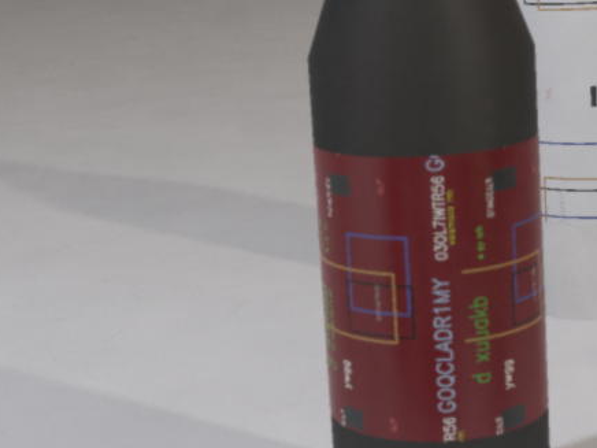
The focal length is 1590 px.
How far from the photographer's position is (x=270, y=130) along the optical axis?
1.147 m

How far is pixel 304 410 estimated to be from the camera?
1.843 ft

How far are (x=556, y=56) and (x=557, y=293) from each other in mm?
97

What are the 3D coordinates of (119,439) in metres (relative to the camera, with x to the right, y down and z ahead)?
(-0.061, 0.074, 0.545)

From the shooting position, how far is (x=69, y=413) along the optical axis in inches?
22.61

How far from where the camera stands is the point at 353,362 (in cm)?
41.9

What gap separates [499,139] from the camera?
0.401 metres

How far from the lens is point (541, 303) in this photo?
424 millimetres

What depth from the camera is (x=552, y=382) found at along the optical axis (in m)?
0.574

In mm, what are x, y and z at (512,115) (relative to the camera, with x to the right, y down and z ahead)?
(54, -27, 403)

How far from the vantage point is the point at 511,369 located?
415 mm

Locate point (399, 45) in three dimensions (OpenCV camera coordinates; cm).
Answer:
(2.5, -4.4, 39.3)

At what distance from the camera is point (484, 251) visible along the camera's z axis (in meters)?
0.404
